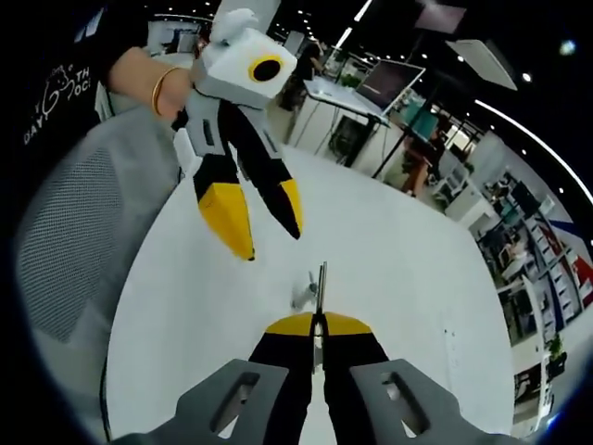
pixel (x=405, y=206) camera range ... 58 centimeters
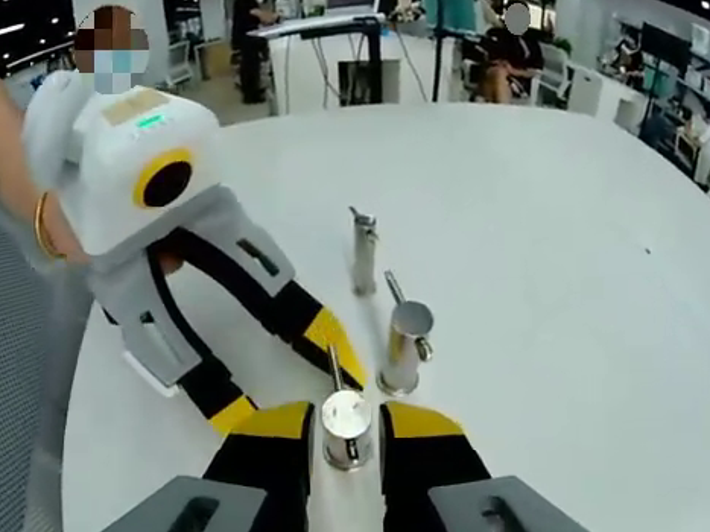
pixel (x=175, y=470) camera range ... 14 centimeters
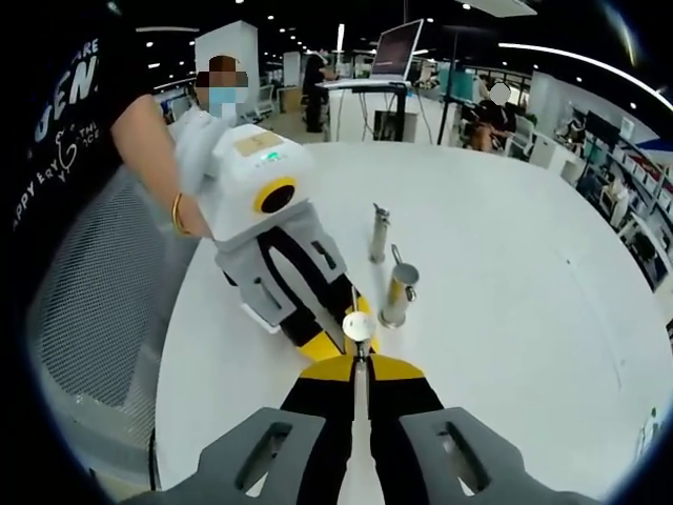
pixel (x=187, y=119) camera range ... 8 centimeters
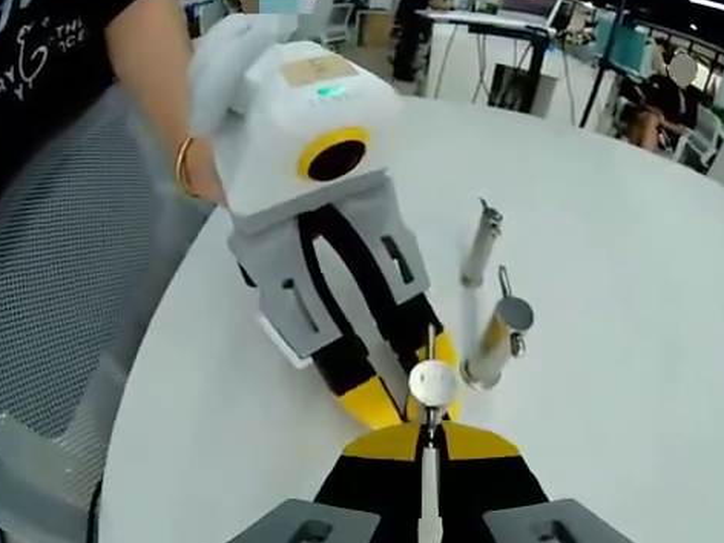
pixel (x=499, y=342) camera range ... 14 centimeters
